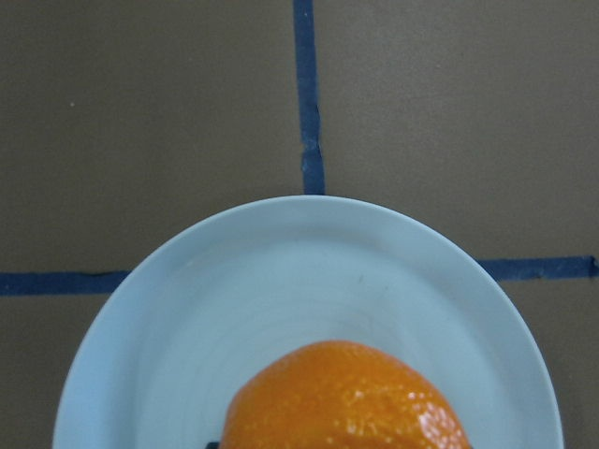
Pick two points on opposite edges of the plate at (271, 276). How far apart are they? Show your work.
Physical size ≈ 17.0 cm
Edge pixels: (94, 322), (523, 322)
Apparent size = 523 - 94 = 429 px
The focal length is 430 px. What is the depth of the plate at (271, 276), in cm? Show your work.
Distance from the camera = focal length * physical size / apparent size = 430 * 17.0 / 429 = 17.0 cm
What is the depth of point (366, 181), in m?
0.20
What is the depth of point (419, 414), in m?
0.15
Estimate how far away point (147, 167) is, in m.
0.20
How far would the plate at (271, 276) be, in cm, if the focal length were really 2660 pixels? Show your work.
Distance from the camera = focal length * physical size / apparent size = 2660 * 17.0 / 429 = 105.4 cm
